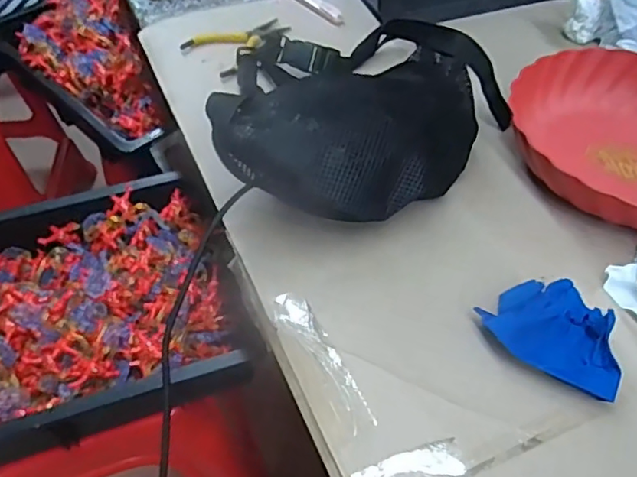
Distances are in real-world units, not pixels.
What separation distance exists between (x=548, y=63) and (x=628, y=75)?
0.332ft

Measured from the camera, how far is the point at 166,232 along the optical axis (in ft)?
2.475

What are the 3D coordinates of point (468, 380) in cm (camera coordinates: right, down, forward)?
(10.9, 10.3, 39.5)

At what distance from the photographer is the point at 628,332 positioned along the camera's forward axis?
0.416 metres

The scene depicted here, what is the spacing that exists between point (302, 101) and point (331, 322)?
0.593 ft

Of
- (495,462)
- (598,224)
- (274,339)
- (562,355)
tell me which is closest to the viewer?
(495,462)

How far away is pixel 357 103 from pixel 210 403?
430mm

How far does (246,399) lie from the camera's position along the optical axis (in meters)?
0.703

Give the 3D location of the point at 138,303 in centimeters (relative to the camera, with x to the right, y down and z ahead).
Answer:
(-21.1, 7.9, 67.5)

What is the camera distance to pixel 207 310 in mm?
662

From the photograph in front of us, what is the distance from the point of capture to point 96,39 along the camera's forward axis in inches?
36.49

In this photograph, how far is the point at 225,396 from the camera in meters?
0.706

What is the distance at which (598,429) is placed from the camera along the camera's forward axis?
14.26 inches

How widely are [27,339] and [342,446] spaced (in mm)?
467

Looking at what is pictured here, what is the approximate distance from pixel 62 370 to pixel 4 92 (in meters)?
1.190

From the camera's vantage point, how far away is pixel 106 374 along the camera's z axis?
61.4cm

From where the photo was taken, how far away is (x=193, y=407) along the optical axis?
27.67 inches

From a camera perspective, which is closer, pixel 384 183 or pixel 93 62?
pixel 384 183

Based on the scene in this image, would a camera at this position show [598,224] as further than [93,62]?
No

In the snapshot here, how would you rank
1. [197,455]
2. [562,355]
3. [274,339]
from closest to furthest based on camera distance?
[562,355]
[274,339]
[197,455]

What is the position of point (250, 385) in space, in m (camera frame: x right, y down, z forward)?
(-0.084, 0.185, 0.699)

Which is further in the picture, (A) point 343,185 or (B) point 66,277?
(B) point 66,277

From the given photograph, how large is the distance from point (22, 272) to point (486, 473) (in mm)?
619
